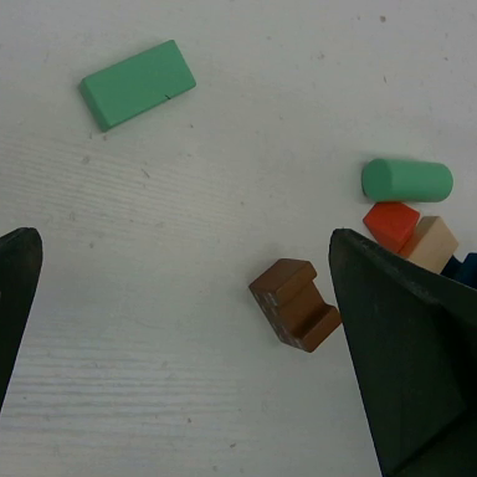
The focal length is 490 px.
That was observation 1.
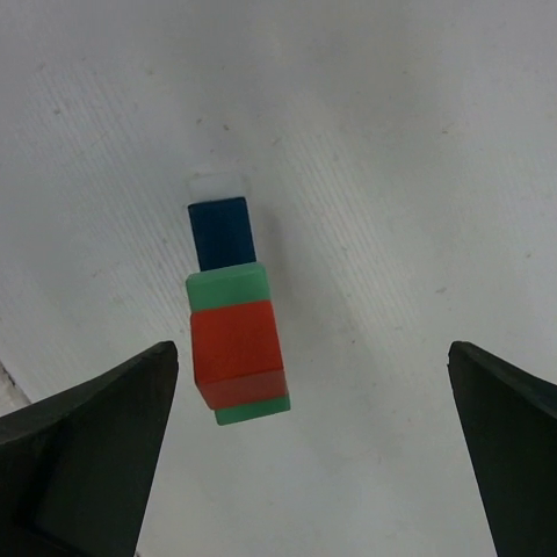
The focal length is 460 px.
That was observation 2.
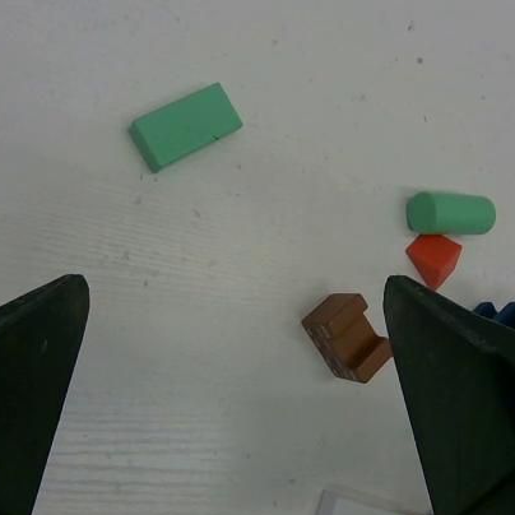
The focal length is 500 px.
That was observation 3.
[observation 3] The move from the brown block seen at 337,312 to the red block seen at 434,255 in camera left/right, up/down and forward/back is 8 cm right, 3 cm up and 6 cm forward.
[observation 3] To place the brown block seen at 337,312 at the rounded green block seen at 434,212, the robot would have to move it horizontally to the right in the image.
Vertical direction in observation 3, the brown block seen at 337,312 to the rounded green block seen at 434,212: up.
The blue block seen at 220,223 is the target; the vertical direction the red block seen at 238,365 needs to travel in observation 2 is up.
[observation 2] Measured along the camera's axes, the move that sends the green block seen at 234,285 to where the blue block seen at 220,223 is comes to 2 cm left, 3 cm up and 6 cm forward.
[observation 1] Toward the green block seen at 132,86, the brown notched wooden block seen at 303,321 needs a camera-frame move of 10 cm left, 13 cm up and 2 cm back.
